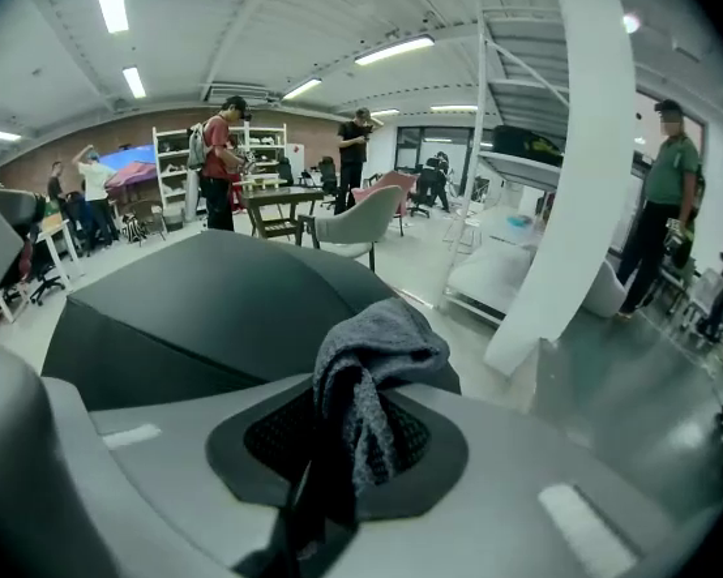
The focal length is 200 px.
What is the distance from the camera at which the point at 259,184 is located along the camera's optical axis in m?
1.642

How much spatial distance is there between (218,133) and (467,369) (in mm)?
2342

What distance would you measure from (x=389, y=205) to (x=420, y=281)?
1.034 metres

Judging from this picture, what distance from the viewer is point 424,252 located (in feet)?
7.561

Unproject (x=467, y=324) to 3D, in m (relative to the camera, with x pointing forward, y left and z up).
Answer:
(1.267, -0.724, -0.243)

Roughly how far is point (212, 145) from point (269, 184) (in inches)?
26.34

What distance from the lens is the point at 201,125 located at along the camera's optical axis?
1020mm

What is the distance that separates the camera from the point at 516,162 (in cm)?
76.5

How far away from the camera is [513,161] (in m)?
0.753

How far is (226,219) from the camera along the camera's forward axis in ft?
4.998

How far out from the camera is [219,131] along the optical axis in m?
1.056

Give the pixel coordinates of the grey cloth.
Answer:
(369, 354)

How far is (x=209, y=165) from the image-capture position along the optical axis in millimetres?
1173

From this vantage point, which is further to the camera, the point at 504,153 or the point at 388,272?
the point at 388,272

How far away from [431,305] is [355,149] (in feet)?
7.494

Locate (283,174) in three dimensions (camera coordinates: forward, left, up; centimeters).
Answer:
(420.3, 188.2, 282.3)

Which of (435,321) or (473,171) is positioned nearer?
(473,171)

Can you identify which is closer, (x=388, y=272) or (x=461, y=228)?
(x=461, y=228)
